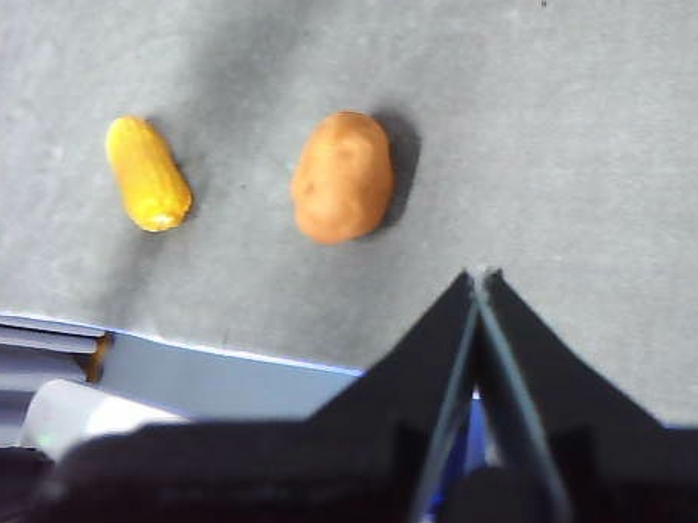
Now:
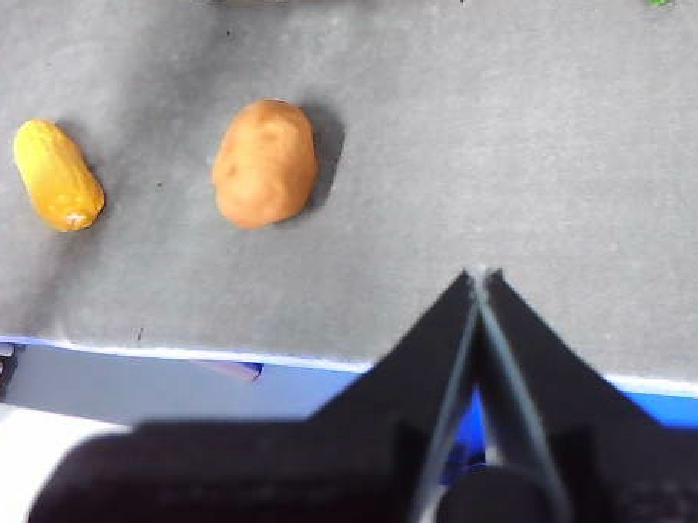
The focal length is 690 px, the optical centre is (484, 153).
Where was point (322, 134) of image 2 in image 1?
[399, 145]
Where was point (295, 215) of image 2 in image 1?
[370, 232]
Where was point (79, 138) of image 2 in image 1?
[166, 135]
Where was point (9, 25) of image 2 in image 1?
[102, 16]
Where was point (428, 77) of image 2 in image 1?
[507, 88]
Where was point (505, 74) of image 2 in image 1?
[589, 89]
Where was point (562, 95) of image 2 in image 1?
[650, 116]
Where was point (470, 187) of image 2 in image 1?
[549, 212]
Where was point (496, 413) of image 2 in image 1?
on the gripper
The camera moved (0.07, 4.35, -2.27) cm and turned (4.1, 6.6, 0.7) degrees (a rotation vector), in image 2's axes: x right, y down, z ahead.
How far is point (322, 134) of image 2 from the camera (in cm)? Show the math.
Same point in image 1: (399, 145)
Lens distortion: small
Without the rotation = (399, 145) rotated by (-4.1, -6.6, -0.7) degrees = (317, 196)
Parallax in y = 196 - 134 = 62 px
Pixels from centre = 196 - 153 = 43 px
Depth = (focal length * move down - pixels from centre * move ahead) / parallax = (690 * 4.35 - 43 * (-2.27)) / 62 = (3001.5 - (-97.61)) / 62 = 3099.11 / 62 = 50.0 cm
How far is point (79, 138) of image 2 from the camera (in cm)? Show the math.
Same point in image 1: (166, 135)
Lens distortion: small
Without the rotation = (166, 135) rotated by (-4.1, -6.6, -0.7) degrees = (63, 190)
Parallax in y = 190 - 138 = 52 px
Pixels from centre = 190 - 153 = 37 px
Depth = (focal length * move down - pixels from centre * move ahead) / parallax = (690 * 4.35 - 37 * (-2.27)) / 52 = (3001.5 - (-83.99)) / 52 = 3085.49 / 52 = 59.3 cm
